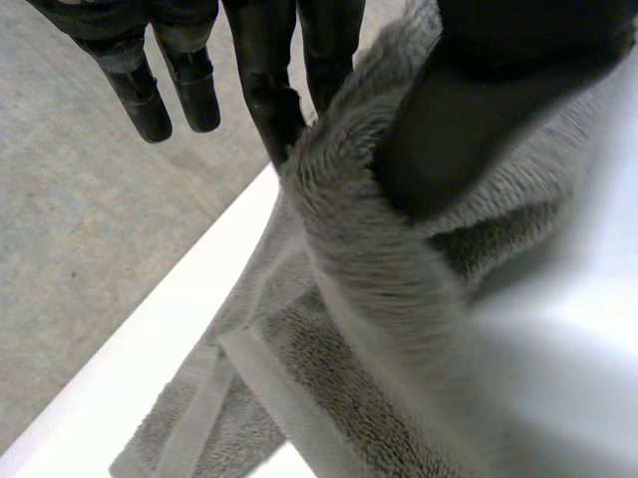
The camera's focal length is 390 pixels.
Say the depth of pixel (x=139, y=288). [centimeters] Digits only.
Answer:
60.9
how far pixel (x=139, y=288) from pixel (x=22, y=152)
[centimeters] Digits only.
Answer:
24.3
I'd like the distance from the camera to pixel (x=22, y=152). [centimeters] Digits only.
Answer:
52.4
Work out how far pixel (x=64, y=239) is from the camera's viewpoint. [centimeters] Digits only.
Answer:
55.4
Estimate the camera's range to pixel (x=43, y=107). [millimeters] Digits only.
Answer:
534
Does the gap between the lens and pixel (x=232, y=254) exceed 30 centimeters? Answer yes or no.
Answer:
Yes.
